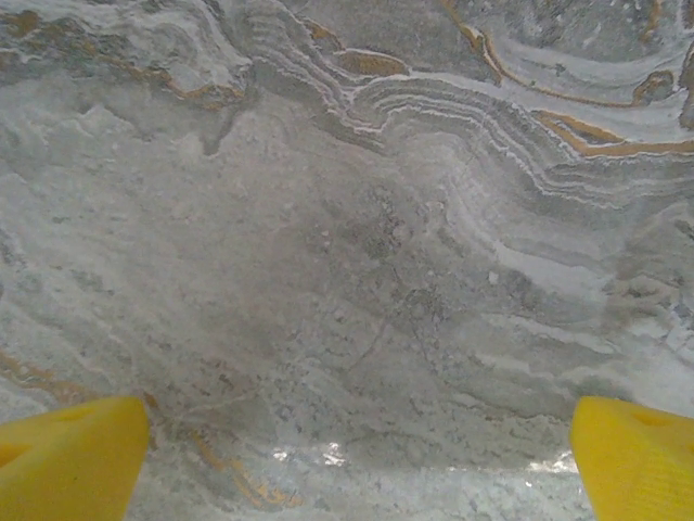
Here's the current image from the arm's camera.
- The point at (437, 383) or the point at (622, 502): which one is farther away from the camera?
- The point at (437, 383).
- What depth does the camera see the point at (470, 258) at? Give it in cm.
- 10.1cm.
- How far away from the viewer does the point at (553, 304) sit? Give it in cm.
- 10.1cm.
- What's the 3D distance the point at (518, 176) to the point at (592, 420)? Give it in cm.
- 5.5cm.
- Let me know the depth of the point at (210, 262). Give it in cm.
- 10.2cm.
